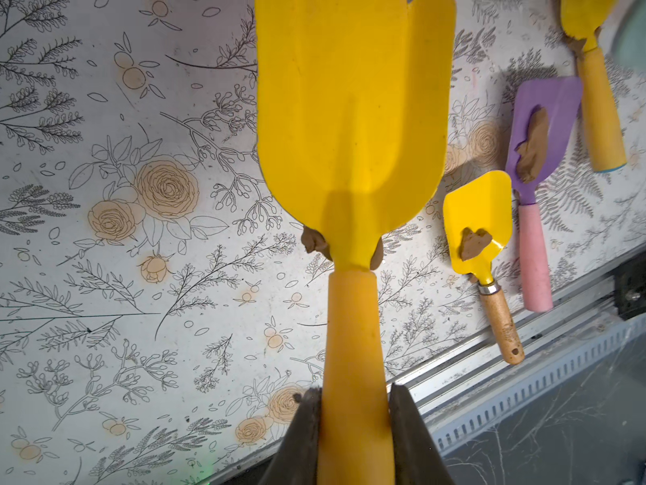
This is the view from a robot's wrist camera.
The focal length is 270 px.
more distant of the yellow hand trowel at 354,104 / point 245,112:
point 245,112
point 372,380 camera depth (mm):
78
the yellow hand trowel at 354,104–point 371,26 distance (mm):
27
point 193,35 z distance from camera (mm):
186
